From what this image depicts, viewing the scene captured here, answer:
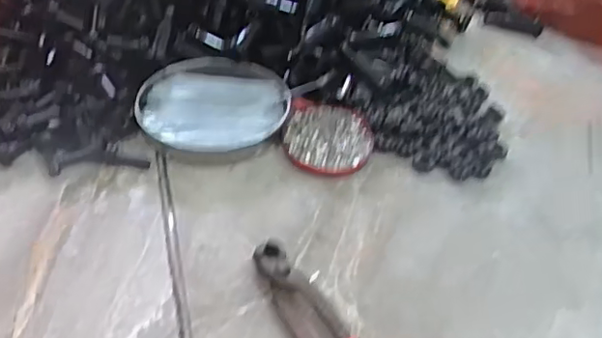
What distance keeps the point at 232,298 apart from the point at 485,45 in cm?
42.0

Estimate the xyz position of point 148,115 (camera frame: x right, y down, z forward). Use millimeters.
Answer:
(-136, -48, 519)

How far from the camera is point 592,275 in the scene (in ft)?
1.61

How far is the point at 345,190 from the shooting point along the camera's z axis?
0.52 m

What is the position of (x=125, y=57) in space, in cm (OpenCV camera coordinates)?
(-16.3, -10.3, 53.6)

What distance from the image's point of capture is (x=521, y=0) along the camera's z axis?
0.72 meters

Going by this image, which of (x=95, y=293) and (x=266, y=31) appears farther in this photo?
(x=266, y=31)

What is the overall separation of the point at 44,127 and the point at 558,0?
0.57 metres

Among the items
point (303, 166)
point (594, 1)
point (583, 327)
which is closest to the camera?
point (583, 327)

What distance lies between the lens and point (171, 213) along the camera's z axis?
0.48 metres

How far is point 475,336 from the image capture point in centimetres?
44.9

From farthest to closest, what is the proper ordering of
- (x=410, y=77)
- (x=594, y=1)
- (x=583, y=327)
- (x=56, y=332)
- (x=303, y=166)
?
(x=594, y=1), (x=410, y=77), (x=303, y=166), (x=583, y=327), (x=56, y=332)

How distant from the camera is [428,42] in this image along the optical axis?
2.066 feet

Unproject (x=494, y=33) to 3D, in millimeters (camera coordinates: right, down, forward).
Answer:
(223, -158, 691)

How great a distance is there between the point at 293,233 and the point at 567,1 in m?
0.45

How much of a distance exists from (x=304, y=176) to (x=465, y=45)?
0.27 metres

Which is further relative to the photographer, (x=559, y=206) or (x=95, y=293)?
(x=559, y=206)

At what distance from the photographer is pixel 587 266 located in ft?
1.63

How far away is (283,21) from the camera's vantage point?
0.58 meters

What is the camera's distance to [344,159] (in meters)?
0.53

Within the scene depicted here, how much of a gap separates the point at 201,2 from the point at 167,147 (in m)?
0.15

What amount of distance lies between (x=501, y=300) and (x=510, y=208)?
0.313 feet
